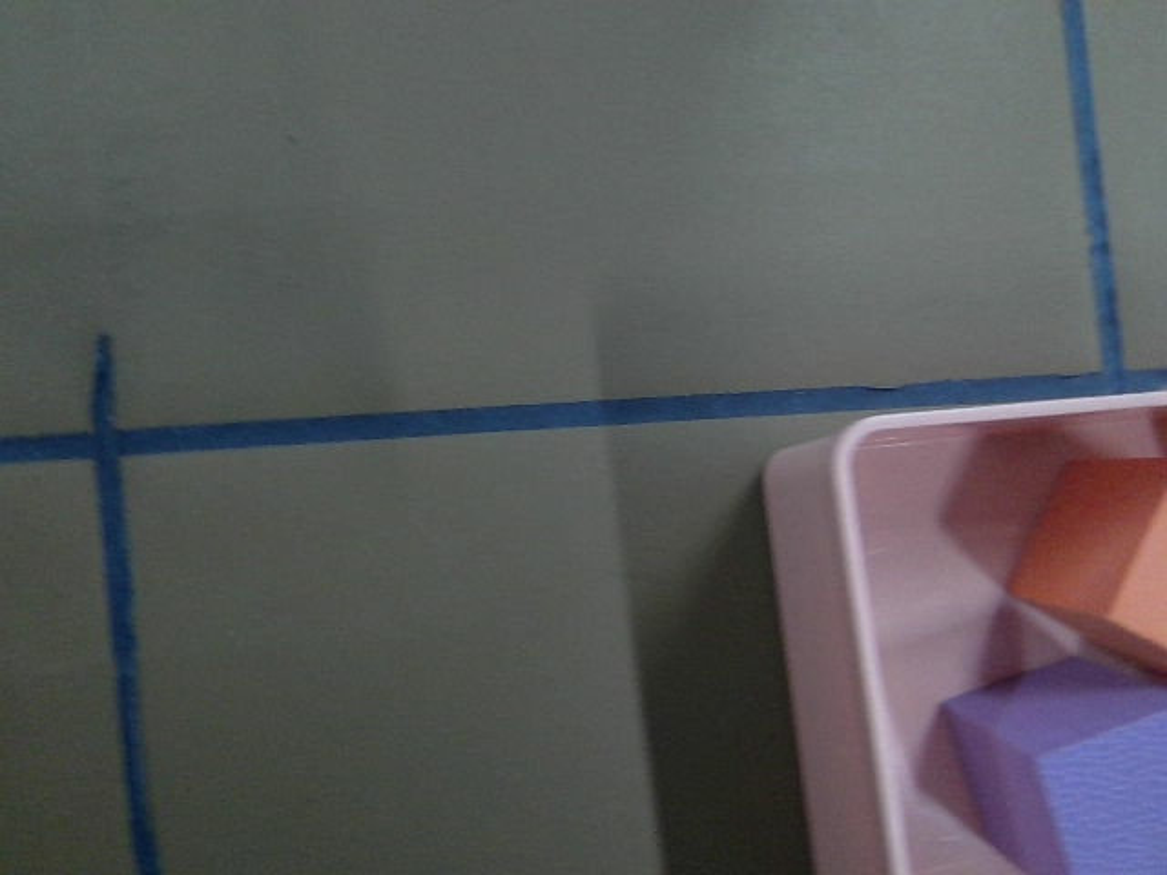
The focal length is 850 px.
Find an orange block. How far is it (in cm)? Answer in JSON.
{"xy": [1091, 566], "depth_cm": 31.3}
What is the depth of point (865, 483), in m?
0.338
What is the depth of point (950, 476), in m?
0.342
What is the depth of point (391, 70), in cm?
32.7
